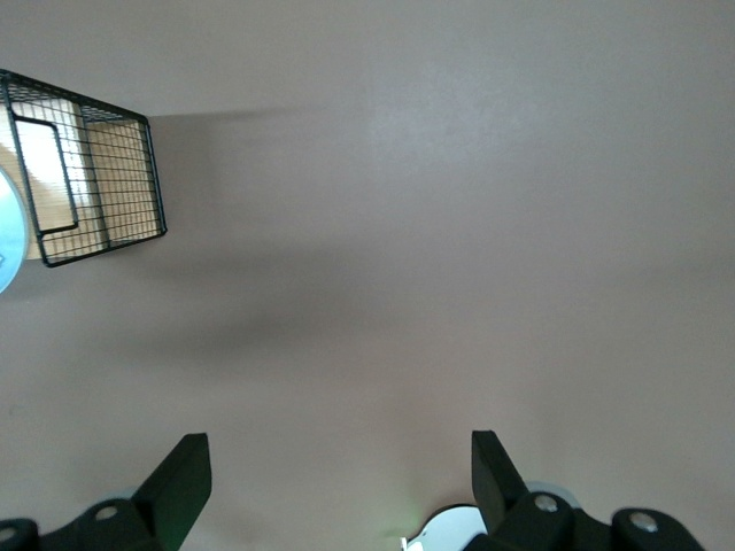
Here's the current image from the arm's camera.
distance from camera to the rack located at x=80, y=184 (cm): 43.7
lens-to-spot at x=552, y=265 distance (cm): 63.7
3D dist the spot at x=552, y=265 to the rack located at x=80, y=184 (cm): 59.0
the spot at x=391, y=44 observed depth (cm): 56.6
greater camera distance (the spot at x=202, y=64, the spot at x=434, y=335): spot at x=434, y=335
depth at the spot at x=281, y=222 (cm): 61.7
